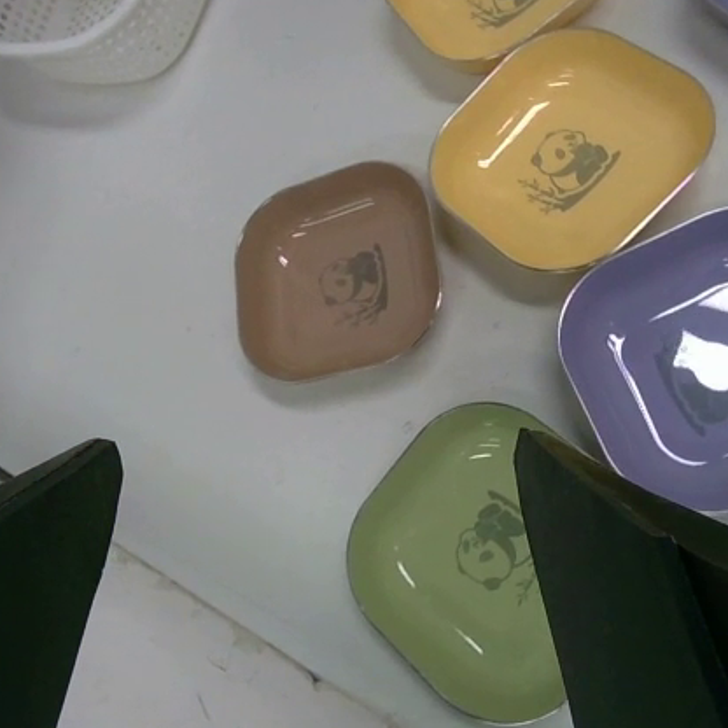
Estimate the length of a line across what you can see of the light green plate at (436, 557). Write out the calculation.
Real size ≈ 15.1 cm
Opposite edges: (440, 416), (461, 710)
Apparent size = sqrt((461 - 440)^2 + (710 - 416)^2) = 295 px
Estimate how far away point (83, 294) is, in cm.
58.6
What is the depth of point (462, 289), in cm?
44.0
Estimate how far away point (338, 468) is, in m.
0.44
